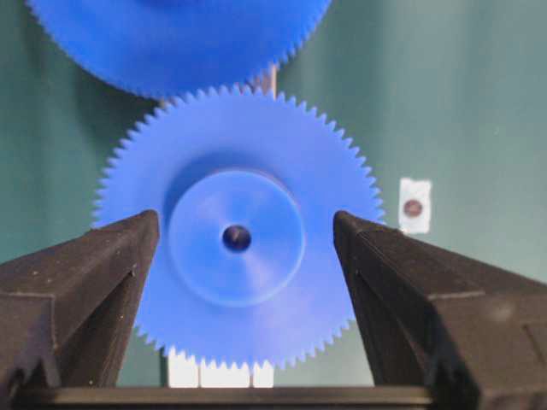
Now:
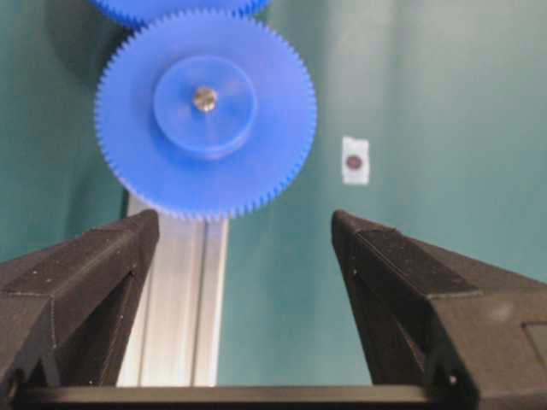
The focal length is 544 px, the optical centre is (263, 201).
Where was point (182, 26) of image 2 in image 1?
[201, 122]
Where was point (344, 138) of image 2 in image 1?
[402, 181]
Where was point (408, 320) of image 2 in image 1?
on the gripper
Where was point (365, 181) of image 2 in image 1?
[425, 230]
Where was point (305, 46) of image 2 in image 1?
[352, 60]
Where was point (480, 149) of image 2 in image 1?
out of view
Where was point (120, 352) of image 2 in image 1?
on the gripper
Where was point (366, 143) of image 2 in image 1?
[427, 184]
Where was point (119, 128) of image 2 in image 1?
hidden
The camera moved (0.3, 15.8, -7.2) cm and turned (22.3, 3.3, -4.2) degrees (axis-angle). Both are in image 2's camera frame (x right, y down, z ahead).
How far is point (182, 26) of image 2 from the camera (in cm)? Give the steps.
In image 1: (201, 122)
Lens distortion: small
Corrected for the turn = (201, 122) rotated by (-22.3, -3.3, 4.2) degrees = (165, 331)
Disparity in y = 331 - 26 = 305 px
Pixels from centre = 331 - 201 = 130 px
Depth = (focal length · move down - pixels from centre · move ahead) / disparity = (544 · 15.8 - 130 · (-7.2)) / 305 = (8595.2 - (-936)) / 305 = 9531.2 / 305 = 31.2 cm
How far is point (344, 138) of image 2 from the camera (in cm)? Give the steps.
In image 1: (402, 181)
Lens distortion: small
Corrected for the turn = (402, 181) rotated by (-22.3, -3.3, 4.2) degrees = (370, 410)
Disparity in y = 410 - 138 = 272 px
Pixels from centre = 410 - 201 = 209 px
Depth = (focal length · move down - pixels from centre · move ahead) / disparity = (544 · 15.8 - 209 · (-7.2)) / 272 = (8595.2 - (-1504.8)) / 272 = 10100 / 272 = 37.1 cm
